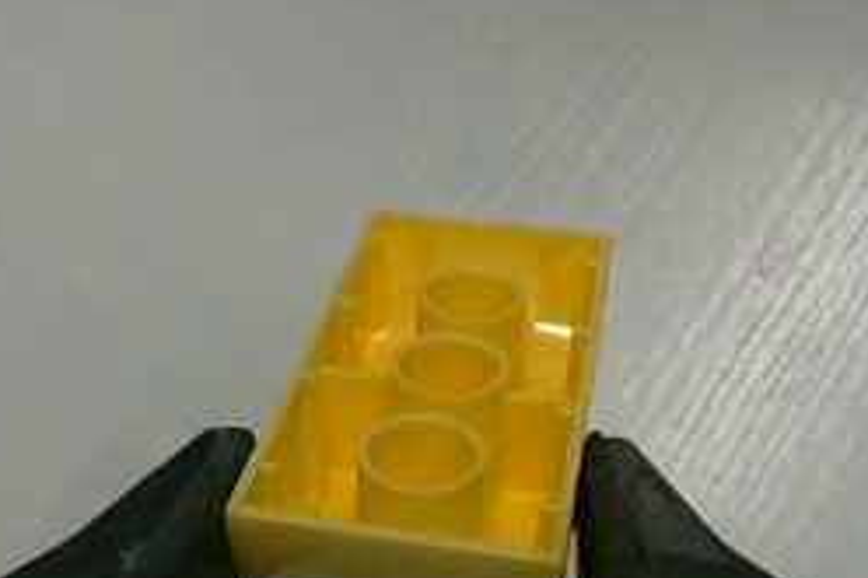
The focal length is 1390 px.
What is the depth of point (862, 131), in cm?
28.7
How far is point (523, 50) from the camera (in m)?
0.305
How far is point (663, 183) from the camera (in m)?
0.291
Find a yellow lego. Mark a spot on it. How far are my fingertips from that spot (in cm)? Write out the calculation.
Where the fingertips would meet: pixel (398, 433), depth ~ 14.9 cm
Yellow lego: pixel (411, 478), depth ~ 14.0 cm
Ahead = object depth - fingertip depth = 14.0 - 14.9 = -0.9 cm
Right of the fingertips ~ 0.2 cm
Down from the fingertips ~ 0.4 cm
Straight-line distance = sqrt(ahead**2 + right**2 + down**2) = sqrt((-0.9)**2 + 0.2**2 + 0.4**2) = 1.0 cm
